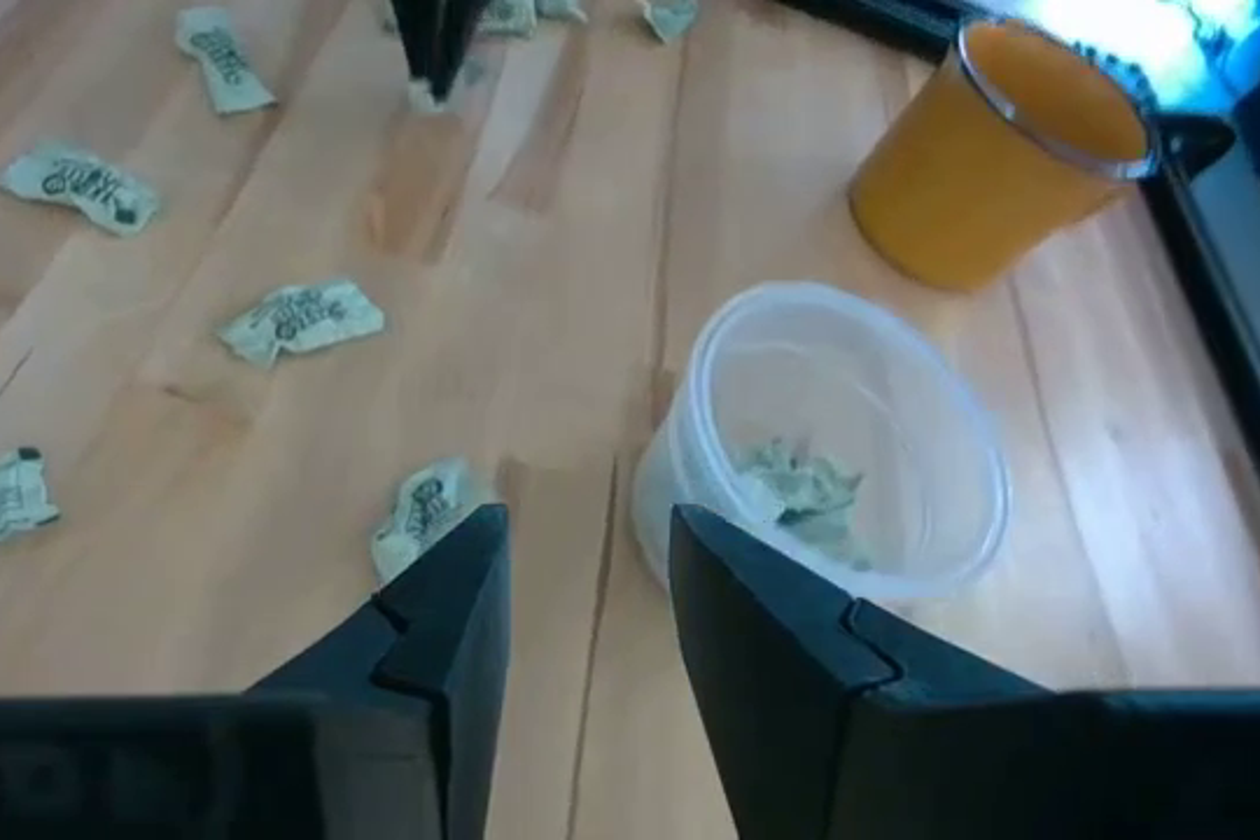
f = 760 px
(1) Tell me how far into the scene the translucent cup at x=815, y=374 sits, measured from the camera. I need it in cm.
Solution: 27.3
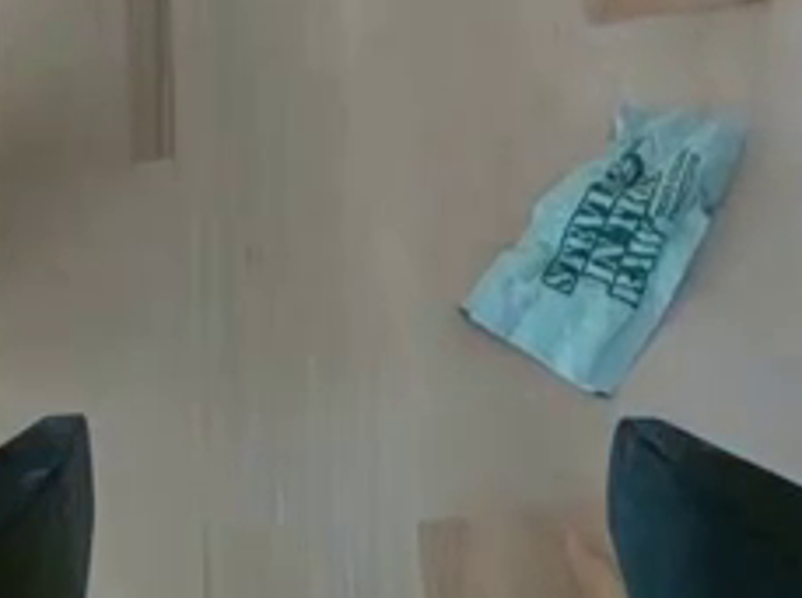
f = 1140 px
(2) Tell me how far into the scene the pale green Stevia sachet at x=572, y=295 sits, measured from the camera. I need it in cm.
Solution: 20.6
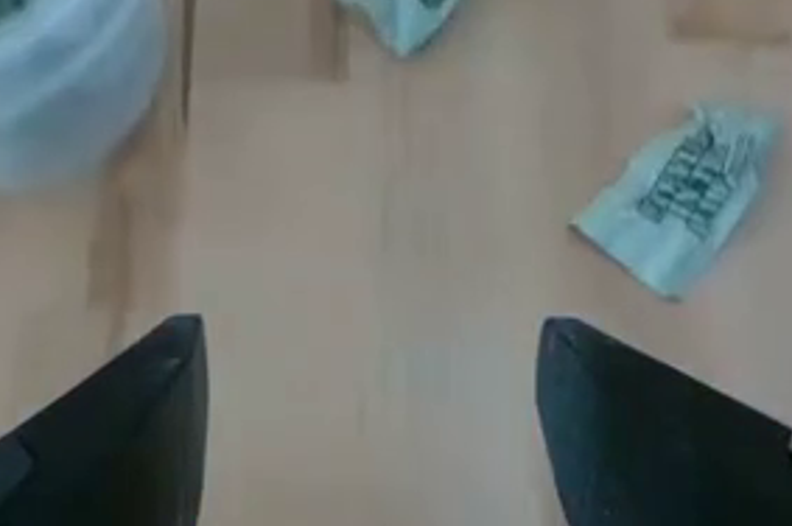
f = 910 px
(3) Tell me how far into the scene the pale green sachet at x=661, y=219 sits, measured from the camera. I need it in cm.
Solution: 22.4
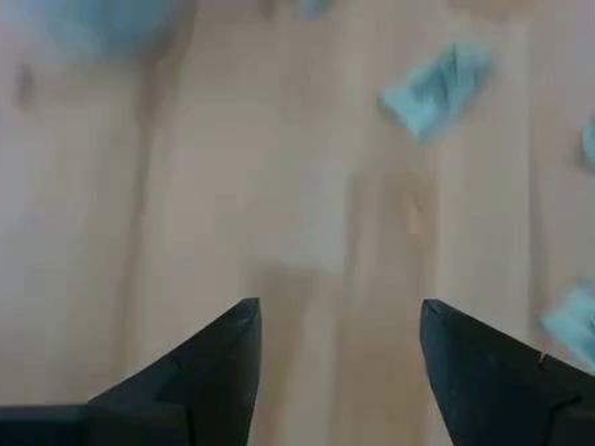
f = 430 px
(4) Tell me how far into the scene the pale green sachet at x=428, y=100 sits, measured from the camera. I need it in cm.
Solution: 20.8
